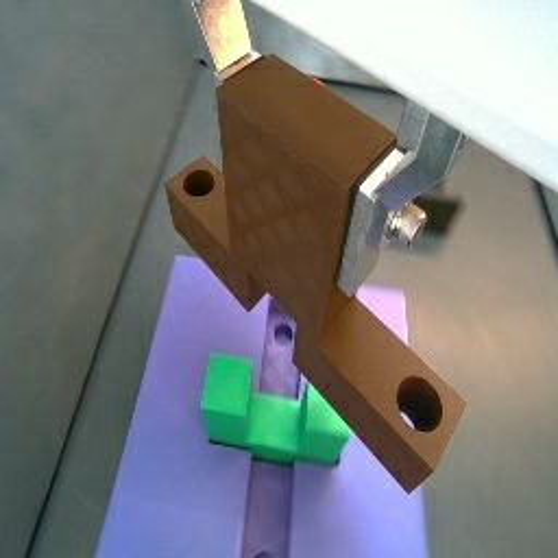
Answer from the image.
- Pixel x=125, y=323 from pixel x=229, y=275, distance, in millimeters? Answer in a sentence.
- The estimated distance from pixel x=229, y=275 to pixel x=125, y=323 is 213 millimeters.
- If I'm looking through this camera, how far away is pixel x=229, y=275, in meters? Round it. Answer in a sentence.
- Pixel x=229, y=275 appears at a camera distance of 0.21 meters.
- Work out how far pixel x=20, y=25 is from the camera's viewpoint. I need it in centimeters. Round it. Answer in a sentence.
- The distance between the lens and pixel x=20, y=25 is 35 centimeters.
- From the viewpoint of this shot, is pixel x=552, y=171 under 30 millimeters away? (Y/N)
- N
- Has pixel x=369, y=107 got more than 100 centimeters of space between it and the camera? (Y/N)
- N
